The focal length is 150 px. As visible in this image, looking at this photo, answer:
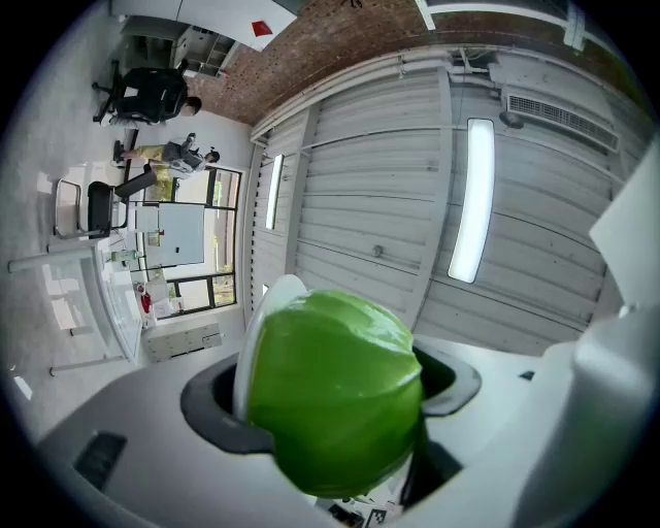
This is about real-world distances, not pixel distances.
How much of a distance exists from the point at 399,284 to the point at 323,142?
7.300ft

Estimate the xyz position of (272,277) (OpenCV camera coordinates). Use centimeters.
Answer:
(-131.7, 28.1, 335.4)

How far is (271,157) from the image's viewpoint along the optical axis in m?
2.897

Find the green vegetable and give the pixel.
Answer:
(335,397)

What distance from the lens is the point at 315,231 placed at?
2.325 meters

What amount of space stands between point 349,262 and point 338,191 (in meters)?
0.962

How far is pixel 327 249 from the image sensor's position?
7.273 feet

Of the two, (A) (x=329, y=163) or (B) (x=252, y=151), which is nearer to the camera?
(A) (x=329, y=163)

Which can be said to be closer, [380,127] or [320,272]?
[380,127]

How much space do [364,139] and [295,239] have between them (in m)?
1.750

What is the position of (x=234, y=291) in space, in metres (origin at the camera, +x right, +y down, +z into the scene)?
(-2.789, 0.747, 4.037)

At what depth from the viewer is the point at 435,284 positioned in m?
1.411

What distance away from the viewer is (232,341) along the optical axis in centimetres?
400.2

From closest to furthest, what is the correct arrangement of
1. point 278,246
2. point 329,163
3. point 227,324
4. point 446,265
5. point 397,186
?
point 446,265 → point 397,186 → point 329,163 → point 278,246 → point 227,324

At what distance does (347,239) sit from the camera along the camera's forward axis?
1.993 m

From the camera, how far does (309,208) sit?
233.4 cm

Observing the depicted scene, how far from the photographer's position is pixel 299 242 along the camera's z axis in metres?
2.572

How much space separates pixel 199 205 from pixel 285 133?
2.215m
